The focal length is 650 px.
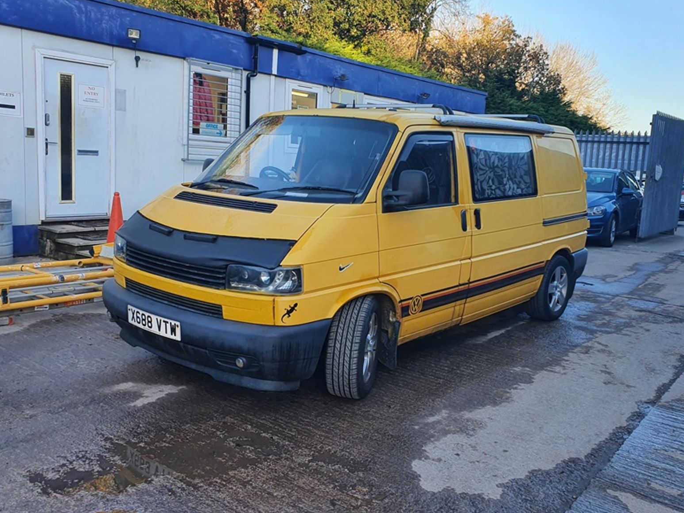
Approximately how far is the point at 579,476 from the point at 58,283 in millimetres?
5246

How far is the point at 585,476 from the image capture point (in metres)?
3.71

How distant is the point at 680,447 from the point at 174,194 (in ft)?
13.1

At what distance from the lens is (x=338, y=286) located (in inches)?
168

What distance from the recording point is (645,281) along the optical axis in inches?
408

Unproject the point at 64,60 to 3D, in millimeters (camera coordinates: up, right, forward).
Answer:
(2595, -3675, 8785)

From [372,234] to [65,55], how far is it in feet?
20.6

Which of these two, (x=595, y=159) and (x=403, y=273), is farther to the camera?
(x=595, y=159)

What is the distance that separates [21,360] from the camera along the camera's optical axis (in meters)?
5.13

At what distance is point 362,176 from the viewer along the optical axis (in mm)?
4740

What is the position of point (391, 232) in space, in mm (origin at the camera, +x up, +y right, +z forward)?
(175, 356, 4672)

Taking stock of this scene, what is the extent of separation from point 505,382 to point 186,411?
98.9 inches

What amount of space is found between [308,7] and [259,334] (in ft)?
76.6

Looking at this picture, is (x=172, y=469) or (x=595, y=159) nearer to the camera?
(x=172, y=469)

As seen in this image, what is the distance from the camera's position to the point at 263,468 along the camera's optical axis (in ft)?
12.0

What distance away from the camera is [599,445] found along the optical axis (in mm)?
4118

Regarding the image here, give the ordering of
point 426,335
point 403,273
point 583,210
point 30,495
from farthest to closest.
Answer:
point 583,210
point 426,335
point 403,273
point 30,495

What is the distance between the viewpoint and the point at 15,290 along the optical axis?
6.62m

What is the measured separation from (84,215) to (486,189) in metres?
6.06

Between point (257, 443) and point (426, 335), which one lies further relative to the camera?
point (426, 335)

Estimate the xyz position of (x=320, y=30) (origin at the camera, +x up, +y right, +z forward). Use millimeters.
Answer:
(8598, -791, 24832)

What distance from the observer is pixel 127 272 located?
15.3 ft

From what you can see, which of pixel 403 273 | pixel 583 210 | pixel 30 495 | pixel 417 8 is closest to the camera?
pixel 30 495
